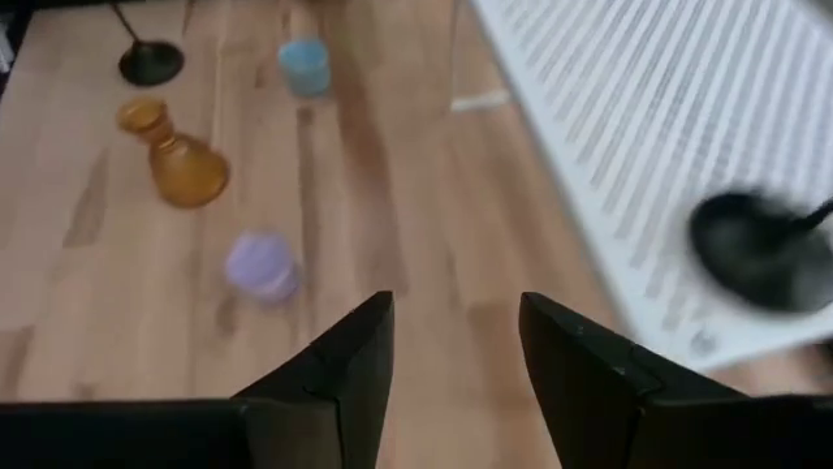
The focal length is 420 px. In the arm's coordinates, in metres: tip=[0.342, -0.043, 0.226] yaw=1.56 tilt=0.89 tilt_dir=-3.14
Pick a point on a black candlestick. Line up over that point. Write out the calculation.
Black candlestick: pixel (762, 248)
Spot straight below the gripper: (445, 421)
Error right in the image: about 0.143 m
Error up in the image: about 0.054 m
Image right, in the arm's axes = (cos(yaw), sin(yaw)) = (cos(1.56), sin(1.56)) = (0.011, 1.000)
Image up, in the arm's axes = (-sin(yaw), cos(yaw)) = (-1.000, 0.011)
Move = error right * image right + error up * image up = 0.143 * (0.011, 1.000) + 0.054 * (-1.000, 0.011) = (-0.052, 0.144) m
Target = tip + move = (0.342, -0.043) + (-0.052, 0.144) = (0.290, 0.101) m
Length of the move = sqrt((-0.052)^2 + 0.144^2) = 0.153 m
Lined up before moving (within 0.02 m)? 0.153 >= 0.02, so no
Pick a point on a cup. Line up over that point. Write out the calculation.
Cup: pixel (302, 54)
Spot straight below the gripper: (445, 421)
Error right in the image: about -0.146 m
Error up in the image: about 0.350 m
Image right, in the arm's axes = (cos(yaw), sin(yaw)) = (cos(1.56), sin(1.56)) = (0.011, 1.000)
Image up, in the arm's axes = (-sin(yaw), cos(yaw)) = (-1.000, 0.011)
Move = error right * image right + error up * image up = -0.146 * (0.011, 1.000) + 0.350 * (-1.000, 0.011) = (-0.352, -0.142) m
Target = tip + move = (0.342, -0.043) + (-0.352, -0.142) = (-0.010, -0.185) m
Length of the move = sqrt((-0.352)^2 + (-0.142)^2) = 0.380 m
Lined up before moving (within 0.02 m)? 0.380 >= 0.02, so no
